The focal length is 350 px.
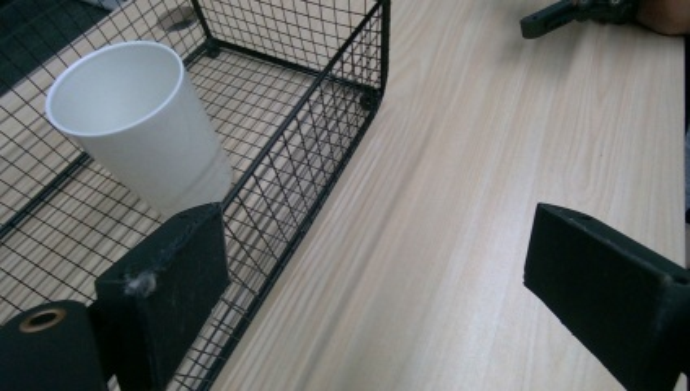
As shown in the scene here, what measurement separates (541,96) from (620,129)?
0.070 meters

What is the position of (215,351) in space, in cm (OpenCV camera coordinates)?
(-8.1, 9.7, 21.9)

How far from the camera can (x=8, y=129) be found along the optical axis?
1.060 ft

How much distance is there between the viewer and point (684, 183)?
27.1 centimetres

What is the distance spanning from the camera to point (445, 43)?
36.7 cm

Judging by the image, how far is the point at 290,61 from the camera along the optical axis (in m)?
0.349

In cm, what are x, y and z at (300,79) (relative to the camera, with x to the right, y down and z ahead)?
(-4.4, -11.4, 34.3)

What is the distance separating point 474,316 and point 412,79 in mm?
223

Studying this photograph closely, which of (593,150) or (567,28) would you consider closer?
(593,150)

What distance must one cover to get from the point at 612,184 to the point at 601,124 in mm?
63

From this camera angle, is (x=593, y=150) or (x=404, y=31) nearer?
(x=593, y=150)

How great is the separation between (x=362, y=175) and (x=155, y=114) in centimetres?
15.6

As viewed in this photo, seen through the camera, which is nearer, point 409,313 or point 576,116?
point 409,313

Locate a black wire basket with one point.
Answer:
(326, 106)

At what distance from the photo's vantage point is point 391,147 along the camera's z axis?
298mm

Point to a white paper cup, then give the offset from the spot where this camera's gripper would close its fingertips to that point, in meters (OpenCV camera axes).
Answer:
(142, 123), offset (-0.109, -0.043, 0.059)

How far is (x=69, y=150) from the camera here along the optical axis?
0.307m

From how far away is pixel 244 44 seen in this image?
0.375 m

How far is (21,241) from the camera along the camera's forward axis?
26.2cm
